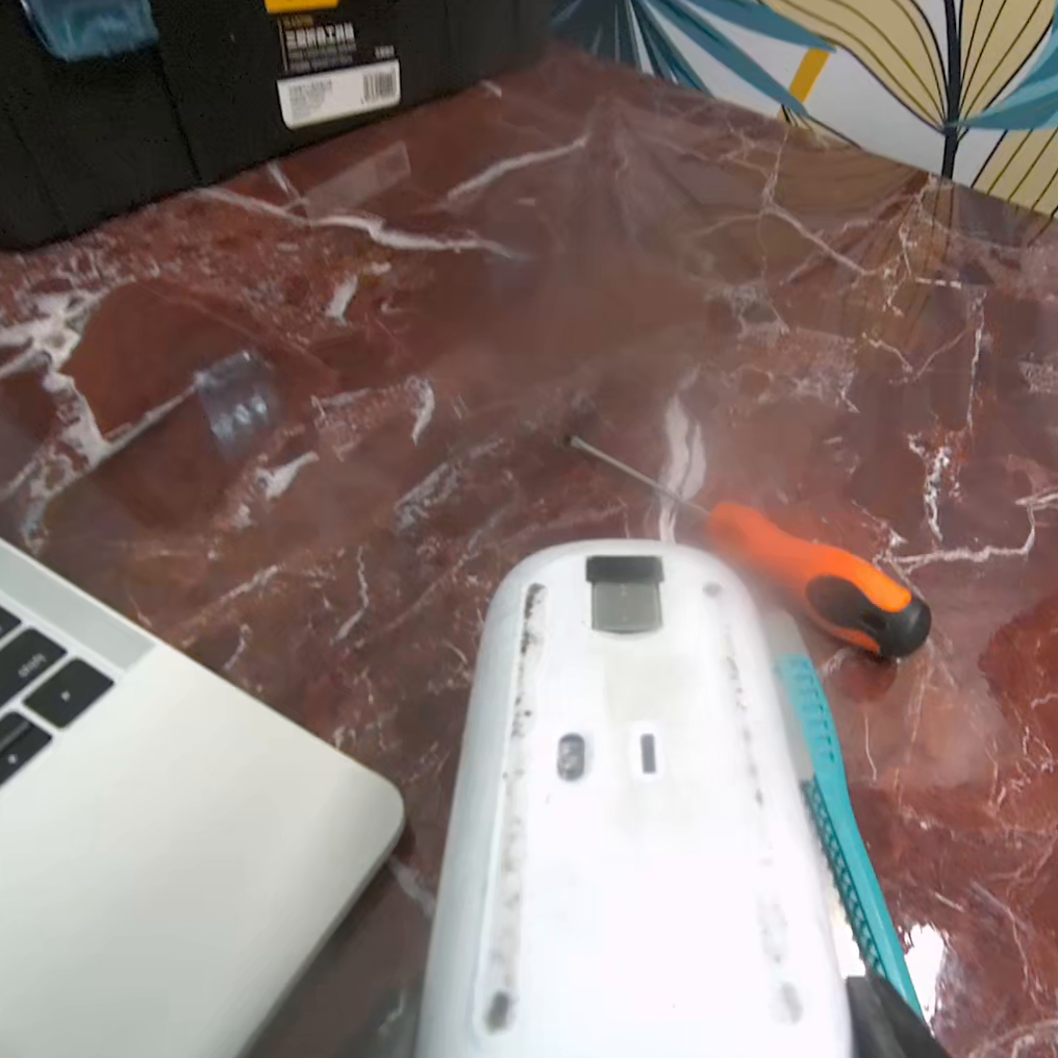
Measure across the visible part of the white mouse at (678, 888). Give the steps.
Real span ≈ 5.0 cm
Edges: (439, 888), (823, 888)
Apparent span = 823 − 439 = 384 px
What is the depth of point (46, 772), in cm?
18.3
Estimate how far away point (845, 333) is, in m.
0.37
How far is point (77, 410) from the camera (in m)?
0.27
